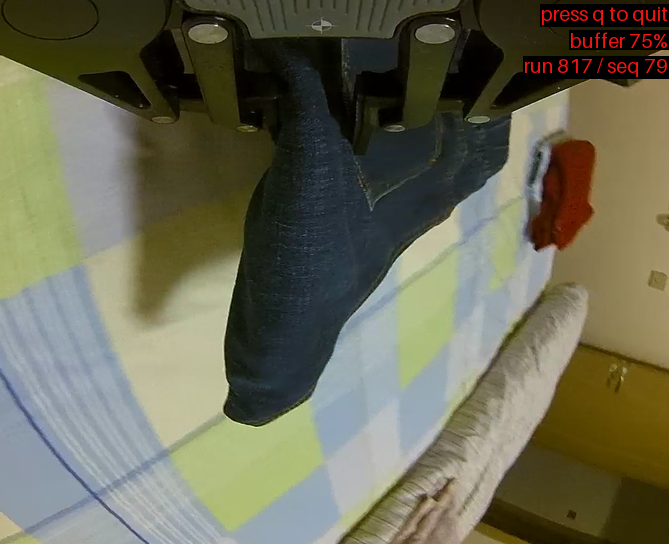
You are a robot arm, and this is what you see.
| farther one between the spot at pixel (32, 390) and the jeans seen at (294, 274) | The spot at pixel (32, 390). |
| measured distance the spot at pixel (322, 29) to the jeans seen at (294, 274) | 0.070 m. |
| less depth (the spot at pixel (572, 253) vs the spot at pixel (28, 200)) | The spot at pixel (28, 200). |
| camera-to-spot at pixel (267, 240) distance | 0.110 m. |
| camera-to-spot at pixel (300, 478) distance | 0.364 m. |
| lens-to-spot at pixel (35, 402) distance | 0.149 m. |
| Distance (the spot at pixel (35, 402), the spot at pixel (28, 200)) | 0.106 m. |
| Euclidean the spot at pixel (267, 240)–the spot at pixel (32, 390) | 0.158 m. |
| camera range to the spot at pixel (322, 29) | 0.055 m. |
